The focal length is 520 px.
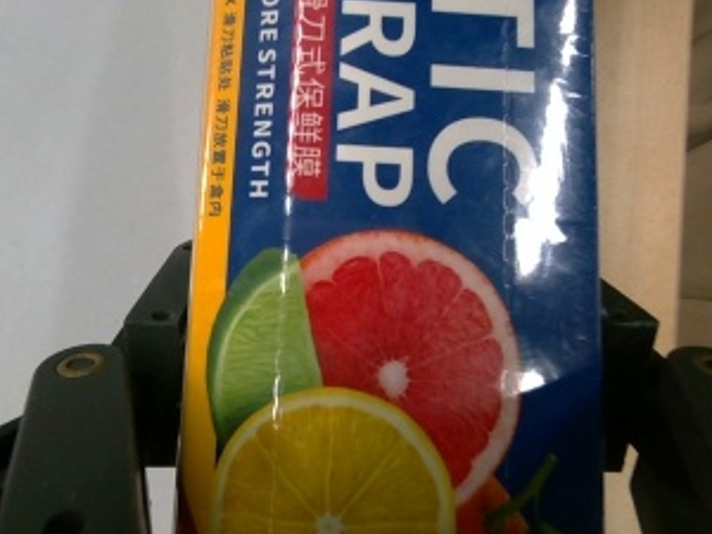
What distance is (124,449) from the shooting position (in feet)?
0.179

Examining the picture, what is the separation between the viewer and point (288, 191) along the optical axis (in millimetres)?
73

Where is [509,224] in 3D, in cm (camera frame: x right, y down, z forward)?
(2.1, -0.6, 7.4)

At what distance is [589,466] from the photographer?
0.231 ft

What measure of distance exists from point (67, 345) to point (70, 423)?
11.2cm

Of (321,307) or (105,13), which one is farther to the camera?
(105,13)

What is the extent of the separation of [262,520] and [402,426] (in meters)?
0.022

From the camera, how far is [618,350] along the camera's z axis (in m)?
0.078

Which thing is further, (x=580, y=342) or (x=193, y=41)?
(x=193, y=41)

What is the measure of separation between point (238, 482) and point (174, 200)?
0.117 m

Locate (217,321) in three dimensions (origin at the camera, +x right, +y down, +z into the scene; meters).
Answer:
(-0.019, 0.008, 0.070)

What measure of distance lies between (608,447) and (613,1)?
0.605 feet

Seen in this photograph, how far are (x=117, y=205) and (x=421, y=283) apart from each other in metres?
0.126

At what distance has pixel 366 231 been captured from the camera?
0.238 ft

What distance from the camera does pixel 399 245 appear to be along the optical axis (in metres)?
0.073

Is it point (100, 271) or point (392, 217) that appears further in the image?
point (100, 271)

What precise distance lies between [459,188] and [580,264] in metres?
0.019

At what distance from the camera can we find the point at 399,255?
0.072 m

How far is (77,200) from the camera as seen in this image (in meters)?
0.160

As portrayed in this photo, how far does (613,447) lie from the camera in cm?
8.1

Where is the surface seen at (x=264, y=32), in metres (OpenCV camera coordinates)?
(-0.014, -0.035, 0.076)
